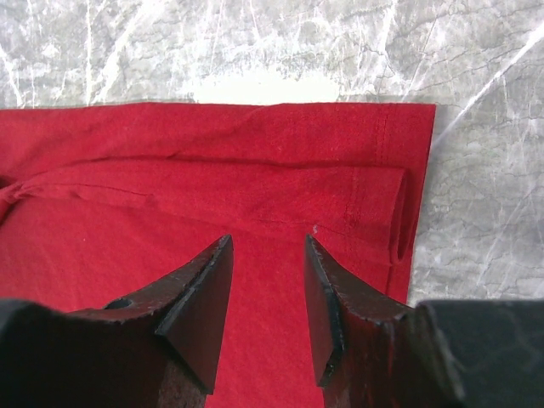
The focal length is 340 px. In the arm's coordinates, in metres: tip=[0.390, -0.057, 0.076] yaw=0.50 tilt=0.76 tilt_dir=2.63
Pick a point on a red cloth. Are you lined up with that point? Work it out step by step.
Red cloth: pixel (116, 193)
Spot straight below the gripper: (306, 217)
Offset right in the image ≈ -0.156 m
Offset up in the image ≈ -0.001 m
Image right, in the arm's axes = (cos(yaw), sin(yaw)) = (cos(0.50), sin(0.50)) = (0.878, 0.479)
Image up, in the arm's axes = (-sin(yaw), cos(yaw)) = (-0.479, 0.878)
Move = offset right * image right + offset up * image up = -0.156 * (0.878, 0.479) + (-0.001) * (-0.479, 0.878) = (-0.136, -0.076) m
New position = tip + move = (0.390, -0.057) + (-0.136, -0.076) = (0.254, -0.133) m
Distance to move = sqrt((-0.136)^2 + (-0.076)^2) = 0.156 m
Lined up (within 0.02 m)? 0.156 >= 0.02, so no
